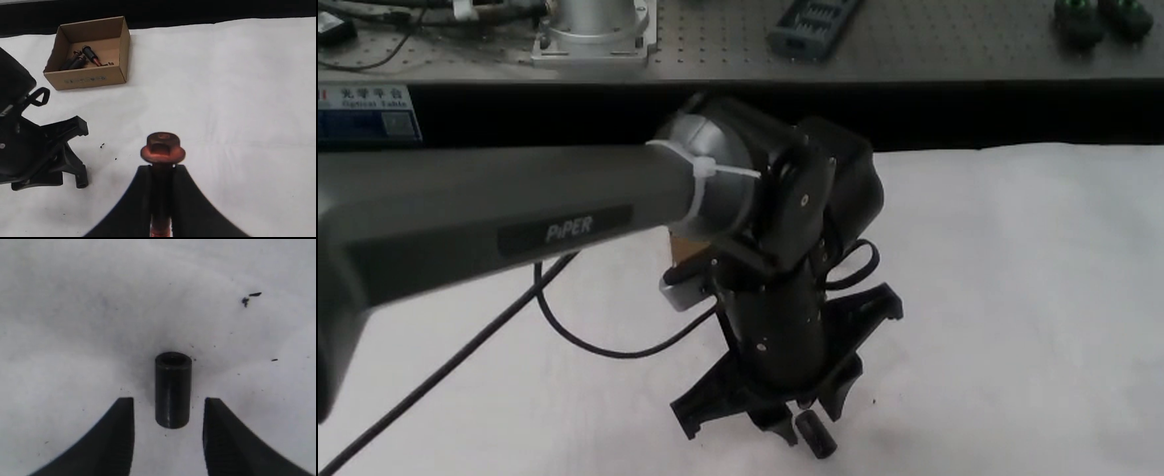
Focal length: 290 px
| deeper of the point at (272, 424) and the black sleeve located at (173, 390) | The point at (272, 424). |
| the white cloth located at (68, 300) or the point at (226, 414) in front | The point at (226, 414). |
| depth separation the point at (18, 430) to the point at (244, 418) | 2.8 centimetres. |
| the point at (68, 345) depth from viewpoint | 13.0 centimetres. |
| the point at (189, 264) depth value | 12.6 centimetres. |
| lens-to-point at (115, 255) distance | 11.8 centimetres. |
| distance the black sleeve located at (173, 390) to the white cloth located at (68, 300) | 6.1 centimetres. |
